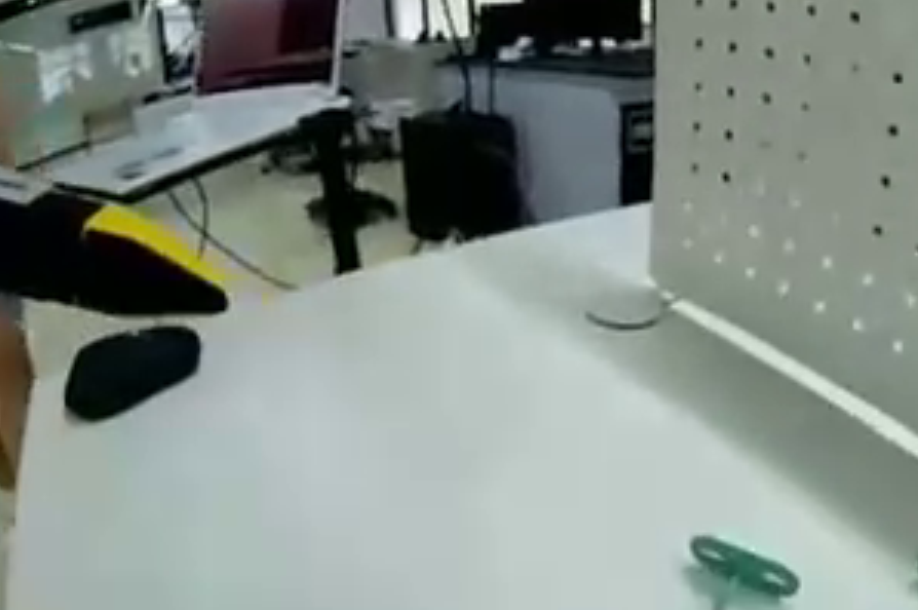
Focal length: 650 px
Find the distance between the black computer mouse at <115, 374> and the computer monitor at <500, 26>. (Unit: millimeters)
I'd say 2662 millimeters.
